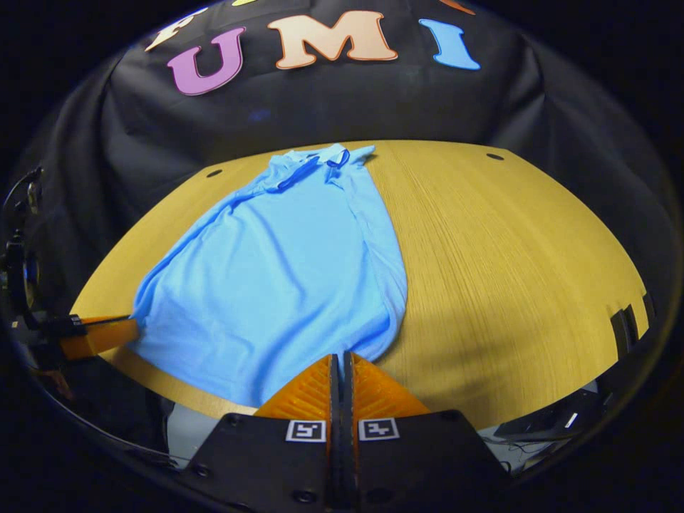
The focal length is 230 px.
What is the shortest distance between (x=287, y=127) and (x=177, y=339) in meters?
0.690

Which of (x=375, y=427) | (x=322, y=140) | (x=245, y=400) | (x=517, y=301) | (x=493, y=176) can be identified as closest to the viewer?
(x=375, y=427)

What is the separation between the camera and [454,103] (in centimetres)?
49.7

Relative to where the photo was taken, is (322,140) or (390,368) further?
(322,140)

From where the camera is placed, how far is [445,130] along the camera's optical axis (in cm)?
58.3

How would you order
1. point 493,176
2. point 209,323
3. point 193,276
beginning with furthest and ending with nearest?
point 493,176 > point 193,276 > point 209,323

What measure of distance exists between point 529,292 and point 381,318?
160 mm

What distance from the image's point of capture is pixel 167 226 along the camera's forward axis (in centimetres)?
37.1

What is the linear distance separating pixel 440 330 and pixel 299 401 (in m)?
0.128

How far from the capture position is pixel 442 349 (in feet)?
0.497

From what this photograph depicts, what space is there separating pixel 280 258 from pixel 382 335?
147 millimetres

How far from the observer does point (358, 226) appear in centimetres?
28.3

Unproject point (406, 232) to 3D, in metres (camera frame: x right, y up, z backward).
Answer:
(0.077, 0.032, -0.262)

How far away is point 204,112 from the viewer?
19.31 inches

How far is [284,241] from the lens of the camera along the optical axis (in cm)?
27.7

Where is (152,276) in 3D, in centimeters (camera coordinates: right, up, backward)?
(-28.0, -3.2, -24.8)

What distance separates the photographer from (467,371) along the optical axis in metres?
0.133

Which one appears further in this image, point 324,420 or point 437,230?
point 437,230

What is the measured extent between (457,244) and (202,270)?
0.314m

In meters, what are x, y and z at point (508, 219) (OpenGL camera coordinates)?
(0.241, 0.063, -0.262)

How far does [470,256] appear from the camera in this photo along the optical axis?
0.219 m

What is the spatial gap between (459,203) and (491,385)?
277mm

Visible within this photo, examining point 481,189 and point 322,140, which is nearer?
point 481,189
